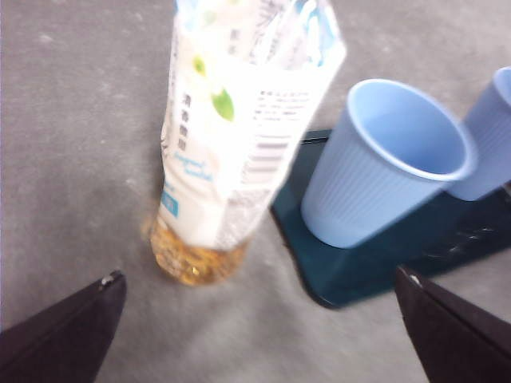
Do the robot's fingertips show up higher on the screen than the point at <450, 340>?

yes

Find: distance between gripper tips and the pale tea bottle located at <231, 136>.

5.3 cm

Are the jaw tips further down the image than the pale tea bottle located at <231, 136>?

yes

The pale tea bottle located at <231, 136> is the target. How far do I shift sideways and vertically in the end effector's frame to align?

left 1.2 cm / up 4.4 cm

